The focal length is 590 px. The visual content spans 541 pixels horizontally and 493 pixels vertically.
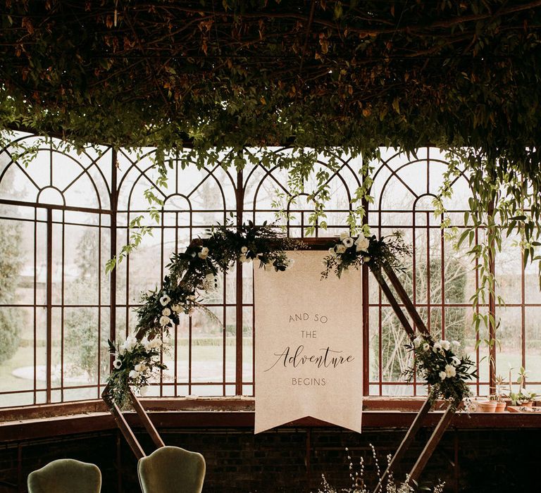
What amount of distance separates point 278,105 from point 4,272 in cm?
262

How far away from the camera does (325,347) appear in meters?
4.70

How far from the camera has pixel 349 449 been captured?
5328 mm

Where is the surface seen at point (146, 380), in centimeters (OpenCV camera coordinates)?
(-93, 101, 446)

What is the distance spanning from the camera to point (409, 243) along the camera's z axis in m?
5.49

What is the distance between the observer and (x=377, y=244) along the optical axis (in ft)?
14.9

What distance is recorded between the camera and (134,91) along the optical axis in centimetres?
340

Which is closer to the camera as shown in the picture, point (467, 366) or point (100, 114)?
point (100, 114)

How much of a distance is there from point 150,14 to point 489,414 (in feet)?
14.0

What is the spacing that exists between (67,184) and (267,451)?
9.71 ft

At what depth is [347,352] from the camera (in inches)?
185

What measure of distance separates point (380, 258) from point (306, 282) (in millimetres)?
630

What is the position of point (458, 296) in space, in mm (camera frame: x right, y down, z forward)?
(1737, 458, 5477)

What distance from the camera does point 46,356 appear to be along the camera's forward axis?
16.4 feet

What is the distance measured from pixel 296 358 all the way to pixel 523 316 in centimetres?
223

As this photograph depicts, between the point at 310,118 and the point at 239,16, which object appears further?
the point at 310,118

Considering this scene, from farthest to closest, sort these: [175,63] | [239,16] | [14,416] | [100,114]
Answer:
1. [14,416]
2. [100,114]
3. [175,63]
4. [239,16]

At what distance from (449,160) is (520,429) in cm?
248

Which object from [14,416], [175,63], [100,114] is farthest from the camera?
[14,416]

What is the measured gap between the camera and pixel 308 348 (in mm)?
4695

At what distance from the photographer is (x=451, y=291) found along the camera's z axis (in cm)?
548

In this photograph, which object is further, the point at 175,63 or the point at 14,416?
the point at 14,416

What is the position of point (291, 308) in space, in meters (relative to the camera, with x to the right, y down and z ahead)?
(0.17, 0.50, 4.74)
